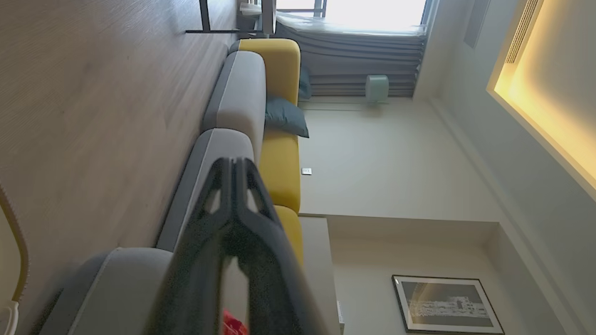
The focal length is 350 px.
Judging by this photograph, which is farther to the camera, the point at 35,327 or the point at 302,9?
the point at 302,9

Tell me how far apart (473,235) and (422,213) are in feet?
1.518

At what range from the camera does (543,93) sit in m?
2.765

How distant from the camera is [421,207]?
2970 mm

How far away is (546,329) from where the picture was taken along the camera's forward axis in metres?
2.524

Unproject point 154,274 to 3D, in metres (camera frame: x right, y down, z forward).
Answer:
(-0.304, 0.228, 0.730)

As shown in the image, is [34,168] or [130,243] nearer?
[34,168]

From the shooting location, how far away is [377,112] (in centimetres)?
406.3

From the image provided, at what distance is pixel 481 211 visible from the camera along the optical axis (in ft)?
9.869

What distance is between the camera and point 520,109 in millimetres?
2970

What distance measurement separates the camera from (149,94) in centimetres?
122.9

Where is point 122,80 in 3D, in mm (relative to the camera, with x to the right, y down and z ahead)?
(-552, -274, 1007)

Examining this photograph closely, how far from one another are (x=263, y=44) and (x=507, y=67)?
203.0 cm

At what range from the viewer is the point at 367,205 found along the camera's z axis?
2.899 m

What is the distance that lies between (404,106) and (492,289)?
2096mm

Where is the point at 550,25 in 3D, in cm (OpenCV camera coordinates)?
(180.5, -102.1, 261.8)

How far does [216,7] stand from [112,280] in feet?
7.107

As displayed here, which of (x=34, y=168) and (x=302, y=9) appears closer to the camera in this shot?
(x=34, y=168)

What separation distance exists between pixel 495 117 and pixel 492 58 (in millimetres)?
535

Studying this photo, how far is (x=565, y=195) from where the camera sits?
8.403 feet

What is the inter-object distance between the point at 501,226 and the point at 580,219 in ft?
1.782

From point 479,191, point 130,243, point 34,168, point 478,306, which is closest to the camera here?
point 34,168

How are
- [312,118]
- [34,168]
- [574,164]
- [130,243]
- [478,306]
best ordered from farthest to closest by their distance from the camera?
1. [312,118]
2. [478,306]
3. [574,164]
4. [130,243]
5. [34,168]
